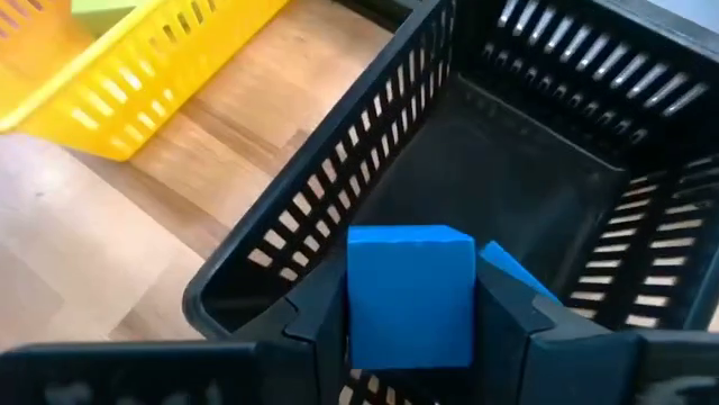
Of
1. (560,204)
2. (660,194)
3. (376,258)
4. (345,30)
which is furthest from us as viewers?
(345,30)

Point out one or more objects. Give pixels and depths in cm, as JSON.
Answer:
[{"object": "blue block", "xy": [410, 282], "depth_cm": 8.5}, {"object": "black bin", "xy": [528, 169], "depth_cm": 15.8}]

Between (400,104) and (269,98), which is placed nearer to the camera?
(400,104)

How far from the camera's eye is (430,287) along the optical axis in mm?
85

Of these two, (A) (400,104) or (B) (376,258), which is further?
(A) (400,104)

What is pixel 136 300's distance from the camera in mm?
143

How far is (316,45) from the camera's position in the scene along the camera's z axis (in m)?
0.182

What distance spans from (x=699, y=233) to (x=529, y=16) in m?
0.091

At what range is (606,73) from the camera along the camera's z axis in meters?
0.133

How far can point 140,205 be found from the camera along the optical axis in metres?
0.156

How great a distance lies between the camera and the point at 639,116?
0.446ft

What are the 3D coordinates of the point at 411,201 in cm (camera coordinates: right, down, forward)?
(2.0, -0.1, 15.5)

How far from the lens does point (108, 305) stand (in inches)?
5.62

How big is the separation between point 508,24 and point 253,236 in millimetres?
124

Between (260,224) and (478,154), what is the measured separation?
4.07 inches

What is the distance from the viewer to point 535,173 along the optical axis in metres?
0.158

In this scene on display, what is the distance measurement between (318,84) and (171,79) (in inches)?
2.50

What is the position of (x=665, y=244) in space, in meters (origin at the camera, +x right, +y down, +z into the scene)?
(0.095, 0.013, 0.113)
